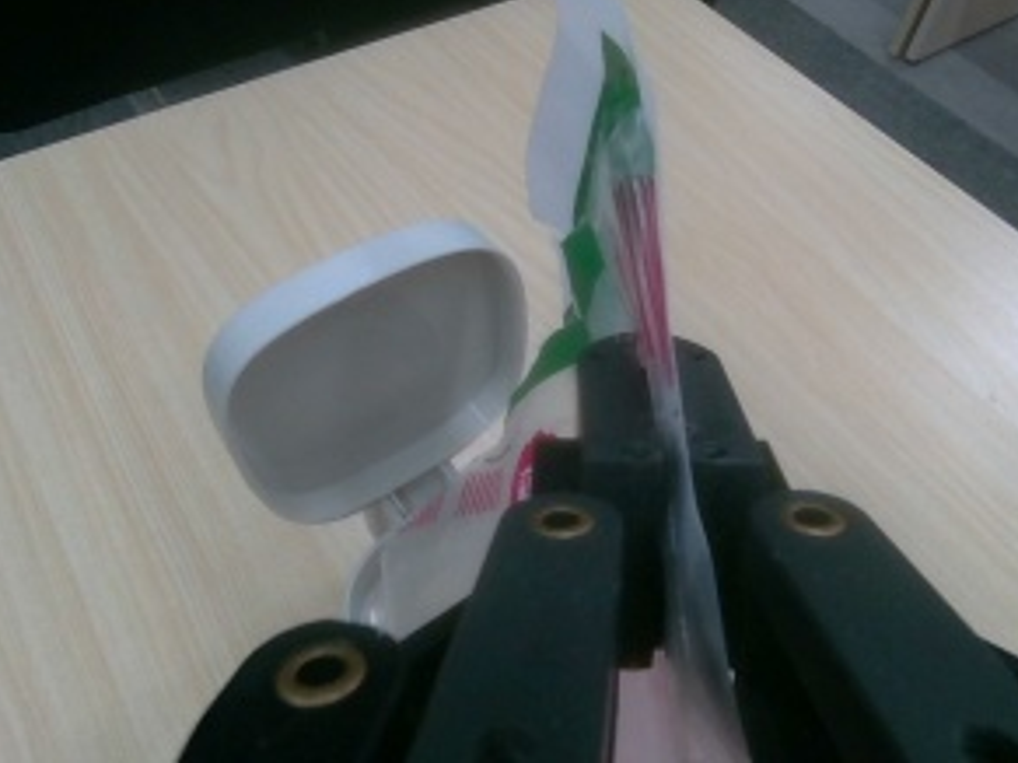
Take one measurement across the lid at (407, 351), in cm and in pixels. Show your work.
Real size ≈ 7.4 cm
Edge pixels: (229, 441), (523, 294)
Size in the image = √((523 - 229)² + (441 - 294)²) = 329 px
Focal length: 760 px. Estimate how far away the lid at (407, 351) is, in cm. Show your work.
Distance = focal length · real size / size in the image = 760 · 7.4 / 329 = 17.1 cm
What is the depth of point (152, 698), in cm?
26.2
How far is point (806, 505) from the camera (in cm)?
7.2
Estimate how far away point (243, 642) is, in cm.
27.5
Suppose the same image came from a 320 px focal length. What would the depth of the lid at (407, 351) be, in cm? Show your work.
Distance = focal length · real size / size in the image = 320 · 7.4 / 329 = 7.2 cm
